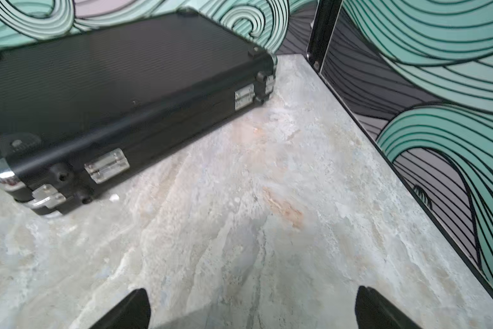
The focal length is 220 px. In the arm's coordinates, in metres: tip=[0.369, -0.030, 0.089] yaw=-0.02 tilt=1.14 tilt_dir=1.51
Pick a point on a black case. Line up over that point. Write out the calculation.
Black case: at (119, 89)
Where the gripper would land: (238, 326)
Gap right in the image ~ -0.135 m
Gap up in the image ~ 0.184 m
Image right, in the arm's axes = (cos(yaw), sin(yaw)) = (cos(-0.02), sin(-0.02)) = (1.000, -0.020)
Image up, in the arm's axes = (-sin(yaw), cos(yaw)) = (0.020, 1.000)
Move = gap right * image right + gap up * image up = -0.135 * (1.000, -0.020) + 0.184 * (0.020, 1.000) = (-0.131, 0.187) m
Goal = tip + move = (0.369, -0.030) + (-0.131, 0.187) = (0.238, 0.157) m
Distance to move = sqrt((-0.131)**2 + 0.187**2) = 0.228 m
Already lined up (within 0.02 m)? 0.228 >= 0.02, so no
